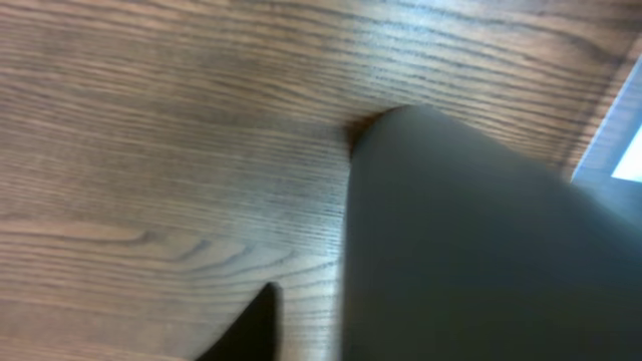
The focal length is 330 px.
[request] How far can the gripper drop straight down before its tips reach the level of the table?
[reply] approximately 113 millimeters
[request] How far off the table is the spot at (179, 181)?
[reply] approximately 0 millimeters
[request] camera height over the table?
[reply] approximately 187 millimeters
